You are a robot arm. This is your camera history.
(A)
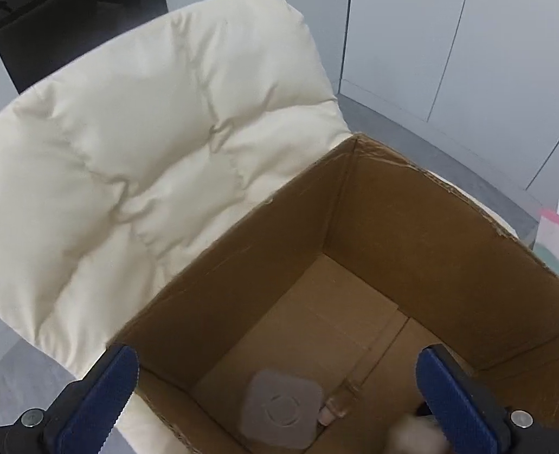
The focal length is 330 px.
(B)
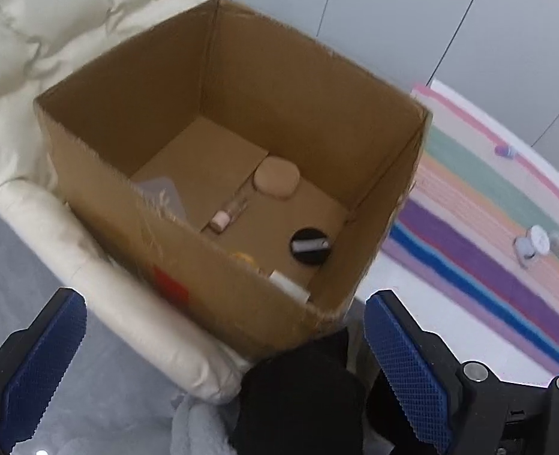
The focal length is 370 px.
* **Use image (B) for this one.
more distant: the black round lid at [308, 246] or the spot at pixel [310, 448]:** The black round lid at [308, 246]
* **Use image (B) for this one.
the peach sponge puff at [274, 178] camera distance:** 21 in
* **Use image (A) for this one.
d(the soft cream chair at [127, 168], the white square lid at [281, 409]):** 12 in
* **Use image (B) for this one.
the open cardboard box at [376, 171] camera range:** 19 in
